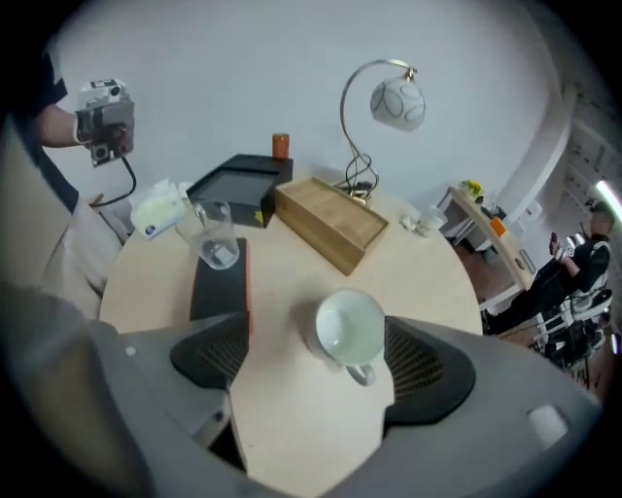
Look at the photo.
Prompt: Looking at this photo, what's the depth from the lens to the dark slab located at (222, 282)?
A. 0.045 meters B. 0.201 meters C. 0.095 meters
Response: B

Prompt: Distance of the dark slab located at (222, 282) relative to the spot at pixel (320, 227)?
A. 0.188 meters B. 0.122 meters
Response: A

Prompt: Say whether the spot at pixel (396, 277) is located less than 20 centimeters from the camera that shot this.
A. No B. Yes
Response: A

